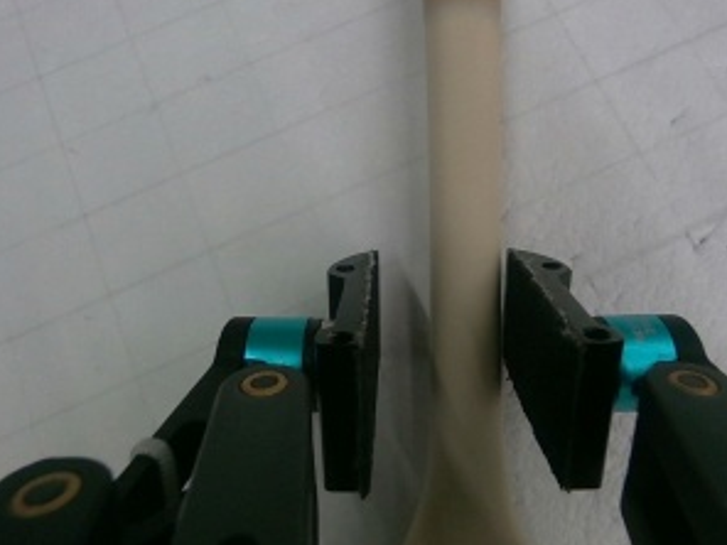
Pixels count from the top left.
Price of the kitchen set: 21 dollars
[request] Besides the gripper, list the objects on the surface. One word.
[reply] Utensil
[request] what is distance of the spoon at (x=462, y=168) to the camera
Use cm.
[reply] ~10.2 cm.
[request] Could you work out the distance between the spoon at (x=462, y=168) and the surface at (x=8, y=89), in cm?
[reply] ~11.2 cm.
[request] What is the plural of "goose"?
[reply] Geese
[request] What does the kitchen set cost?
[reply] The kitchen set costs 21 dollars.
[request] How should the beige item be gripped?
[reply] Close the jaws evenly on both sides of its narrow, straight section.
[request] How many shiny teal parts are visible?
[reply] There are two shiny teal parts, one on each side.
